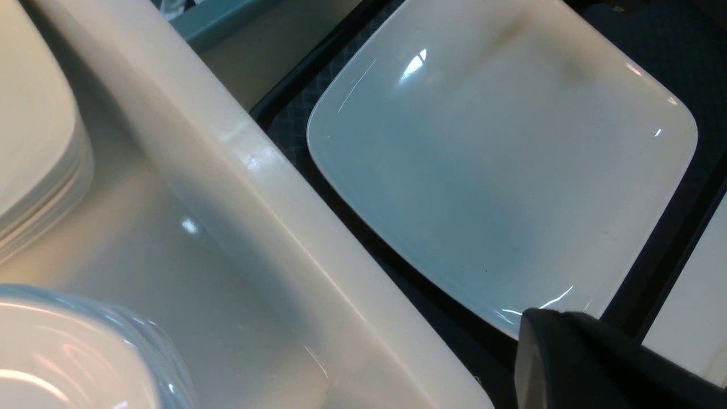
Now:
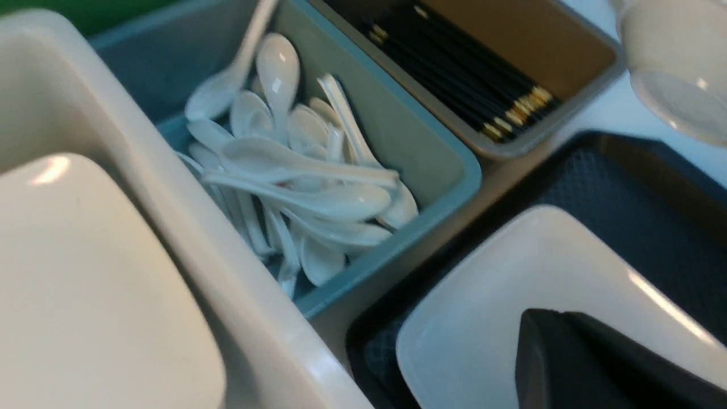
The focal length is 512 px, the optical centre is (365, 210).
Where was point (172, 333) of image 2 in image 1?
[9, 71]
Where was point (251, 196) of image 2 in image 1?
out of view
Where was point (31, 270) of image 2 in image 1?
out of view
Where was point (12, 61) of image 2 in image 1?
out of view
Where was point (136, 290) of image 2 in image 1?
out of view
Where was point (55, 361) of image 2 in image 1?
out of view
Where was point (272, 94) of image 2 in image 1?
out of view
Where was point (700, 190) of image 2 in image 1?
out of view
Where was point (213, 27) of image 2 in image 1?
out of view
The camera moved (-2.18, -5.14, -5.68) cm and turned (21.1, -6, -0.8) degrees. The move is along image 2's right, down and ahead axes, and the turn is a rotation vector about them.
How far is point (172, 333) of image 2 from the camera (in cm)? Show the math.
Same point in image 1: (9, 71)
Lens distortion: small
Corrected for the turn = (9, 71) rotated by (-21.1, 6, 0.8) degrees = (93, 262)
Shift in x = 93 - 172 = -79 px
Pixels from centre = 93 - 365 = -272 px
Depth = (focal length * move right - pixels from centre * move ahead) / shift = (512 * (-2.18) - (-272) * (-5.68)) / (-79) = (-1116.16 - 1544.96) / (-79) = -2661.12 / (-79) = 33.7 cm
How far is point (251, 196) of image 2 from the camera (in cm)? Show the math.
Same point in image 1: out of view, so can't triangulate
Depth: about 45.1 cm
